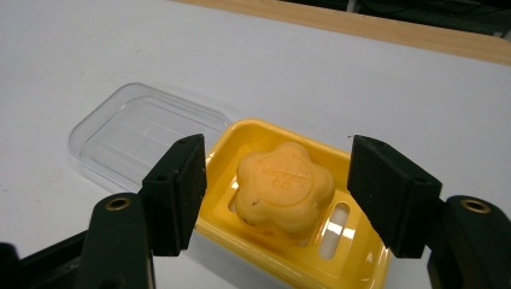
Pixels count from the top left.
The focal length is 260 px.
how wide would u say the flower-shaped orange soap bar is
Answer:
Approximately 0.060 m.
